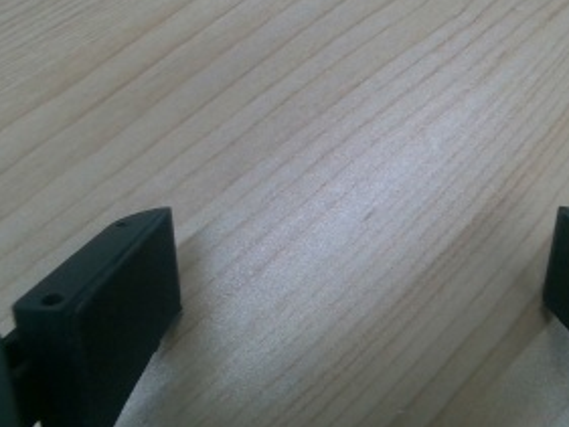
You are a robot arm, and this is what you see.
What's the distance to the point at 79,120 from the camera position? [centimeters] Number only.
12
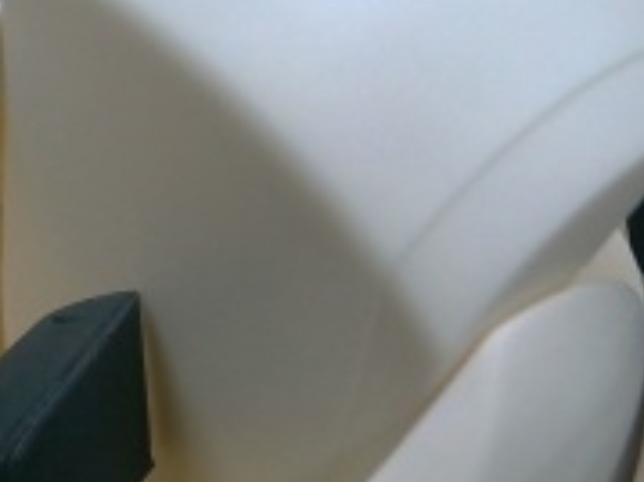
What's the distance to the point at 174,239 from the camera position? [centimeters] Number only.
10
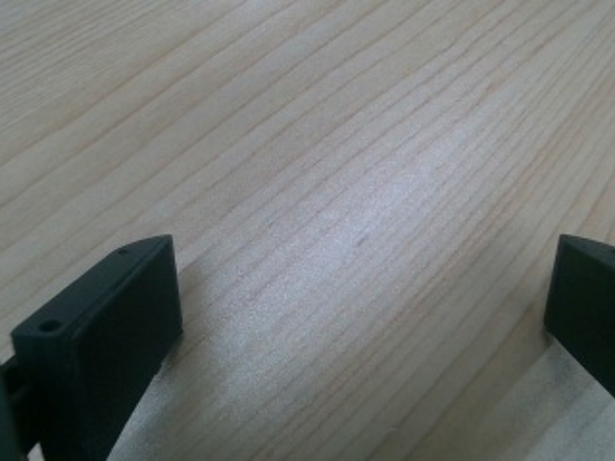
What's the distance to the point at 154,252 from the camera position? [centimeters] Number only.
8
